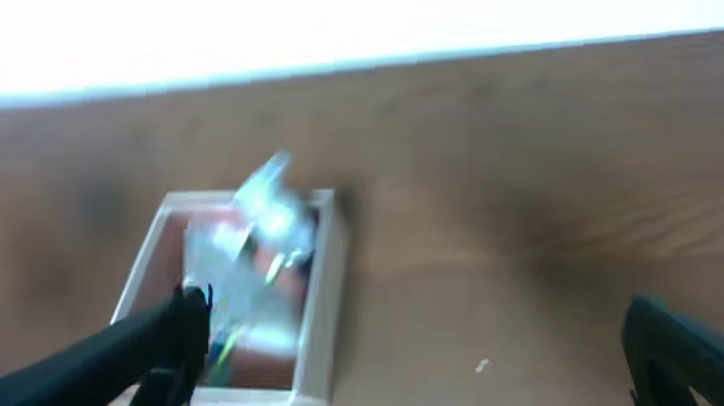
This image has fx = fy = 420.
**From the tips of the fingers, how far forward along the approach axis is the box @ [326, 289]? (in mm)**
257 mm

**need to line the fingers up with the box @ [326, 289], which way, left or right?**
Left

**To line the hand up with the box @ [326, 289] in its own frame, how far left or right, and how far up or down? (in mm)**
Left by 87 mm; down by 208 mm

